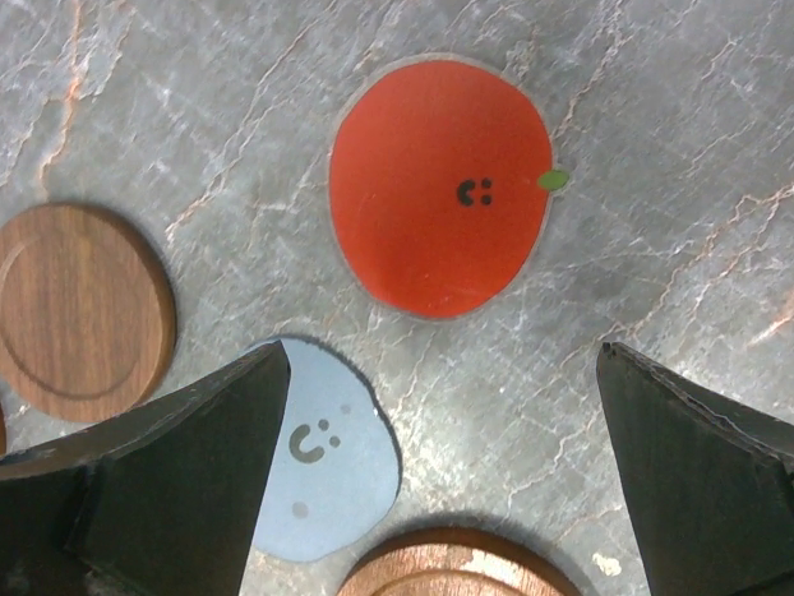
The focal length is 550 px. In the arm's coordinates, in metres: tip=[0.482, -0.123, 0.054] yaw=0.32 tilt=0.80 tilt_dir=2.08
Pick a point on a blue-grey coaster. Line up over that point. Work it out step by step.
Blue-grey coaster: pixel (335, 474)
Where the gripper would land: (466, 326)
Offset right in the picture ≈ -0.051 m
Offset up in the picture ≈ -0.059 m
Picture right, in the arm's axes = (cos(yaw), sin(yaw)) = (cos(0.32), sin(0.32)) = (0.949, 0.315)
Picture up, in the arm's axes = (-sin(yaw), cos(yaw)) = (-0.315, 0.949)
Move = offset right · picture right + offset up · picture up = -0.051 · (0.949, 0.315) + (-0.059) · (-0.315, 0.949) = (-0.030, -0.072) m
New position = tip + move = (0.482, -0.123) + (-0.030, -0.072) = (0.452, -0.195) m
Length of the move = √((-0.030)² + (-0.072)²) = 0.078 m
Already lined up (within 0.02 m)? 0.078 ≥ 0.02, so no
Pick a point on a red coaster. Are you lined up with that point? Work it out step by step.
Red coaster: pixel (439, 162)
Where the gripper would land: (466, 326)
Offset right in the picture ≈ -0.009 m
Offset up in the picture ≈ 0.056 m
Picture right, in the arm's axes = (cos(yaw), sin(yaw)) = (cos(0.32), sin(0.32)) = (0.949, 0.315)
Picture up, in the arm's axes = (-sin(yaw), cos(yaw)) = (-0.315, 0.949)
Move = offset right · picture right + offset up · picture up = -0.009 · (0.949, 0.315) + 0.056 · (-0.315, 0.949) = (-0.026, 0.050) m
New position = tip + move = (0.482, -0.123) + (-0.026, 0.050) = (0.456, -0.073) m
Length of the move = √((-0.026)² + 0.050²) = 0.056 m
Lined up (within 0.02 m)? 0.056 ≥ 0.02, so no
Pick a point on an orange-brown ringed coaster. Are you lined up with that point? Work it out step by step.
Orange-brown ringed coaster: pixel (75, 303)
Where the gripper would land: (466, 326)
Offset right in the picture ≈ -0.156 m
Offset up in the picture ≈ 0.005 m
Picture right, in the arm's axes = (cos(yaw), sin(yaw)) = (cos(0.32), sin(0.32)) = (0.949, 0.315)
Picture up, in the arm's axes = (-sin(yaw), cos(yaw)) = (-0.315, 0.949)
Move = offset right · picture right + offset up · picture up = -0.156 · (0.949, 0.315) + 0.005 · (-0.315, 0.949) = (-0.150, -0.044) m
New position = tip + move = (0.482, -0.123) + (-0.150, -0.044) = (0.332, -0.167) m
Length of the move = √((-0.150)² + (-0.044)²) = 0.156 m
Lined up (within 0.02 m)? 0.156 ≥ 0.02, so no
